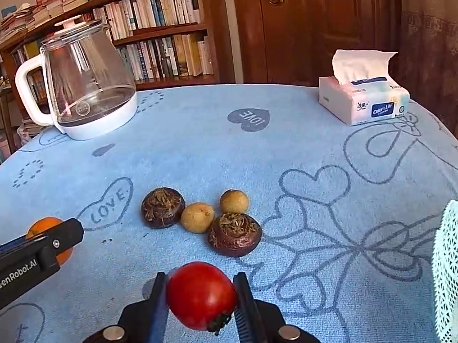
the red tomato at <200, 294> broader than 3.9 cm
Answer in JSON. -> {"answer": false}
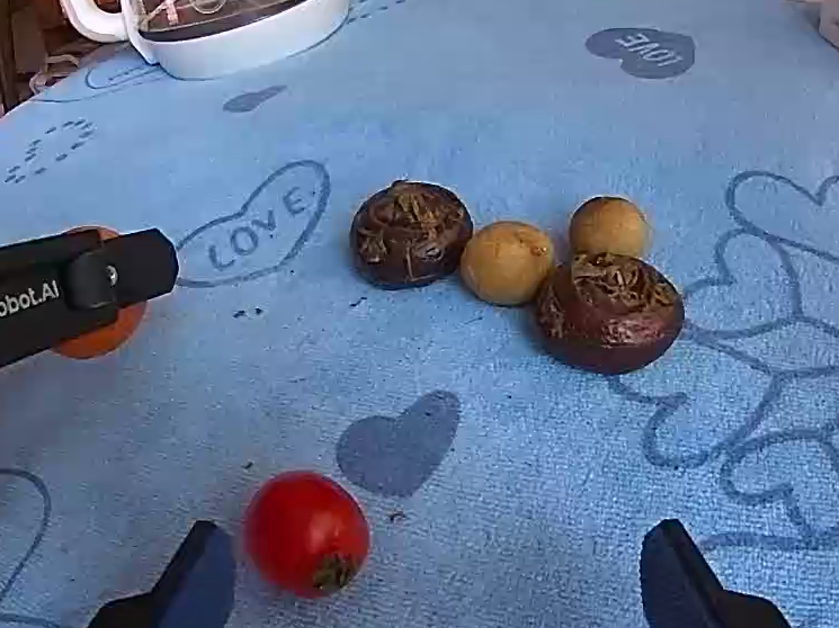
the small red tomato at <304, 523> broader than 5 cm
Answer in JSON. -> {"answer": false}
